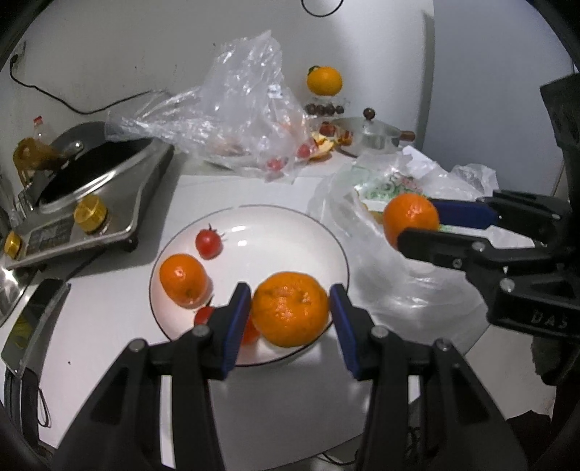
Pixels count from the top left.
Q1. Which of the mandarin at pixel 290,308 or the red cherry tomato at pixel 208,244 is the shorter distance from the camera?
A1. the mandarin

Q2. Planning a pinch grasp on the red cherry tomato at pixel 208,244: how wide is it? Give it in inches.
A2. approximately 1.1 inches

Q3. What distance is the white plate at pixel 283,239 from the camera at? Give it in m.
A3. approximately 0.241 meters

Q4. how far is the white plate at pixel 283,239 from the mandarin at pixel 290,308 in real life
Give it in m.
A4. approximately 0.137 meters

